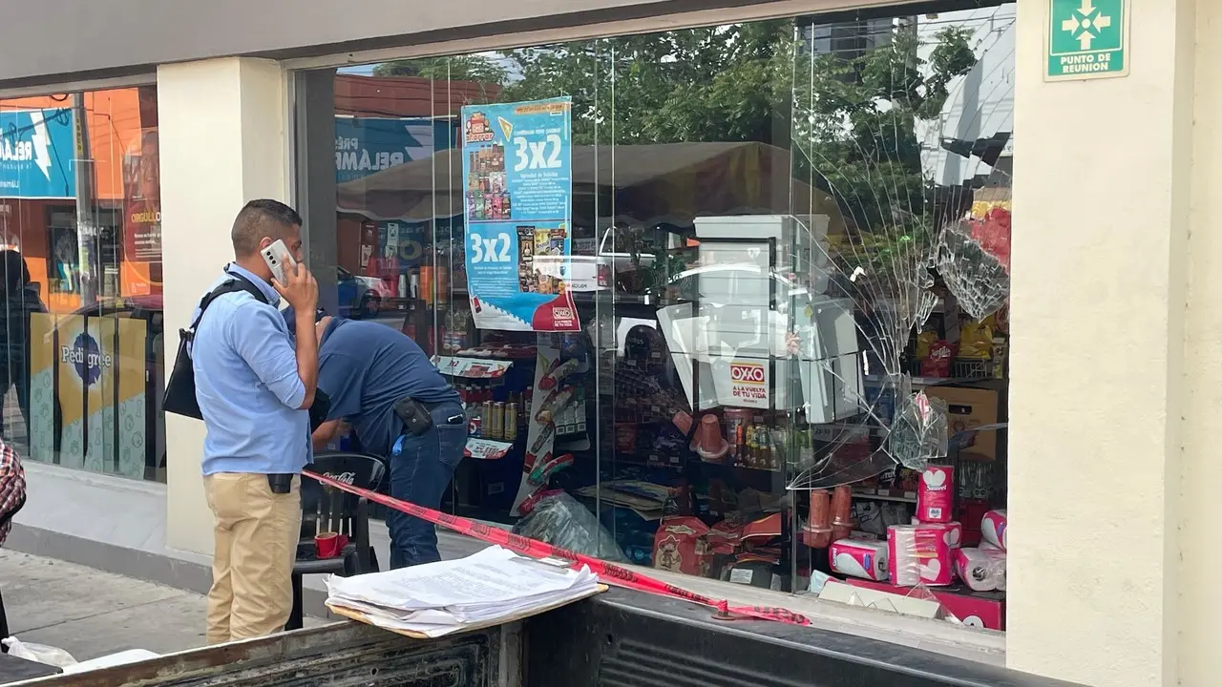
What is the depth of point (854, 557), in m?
5.590
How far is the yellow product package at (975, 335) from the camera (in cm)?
532.0
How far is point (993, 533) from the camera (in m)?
5.359
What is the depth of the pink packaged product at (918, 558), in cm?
545.7
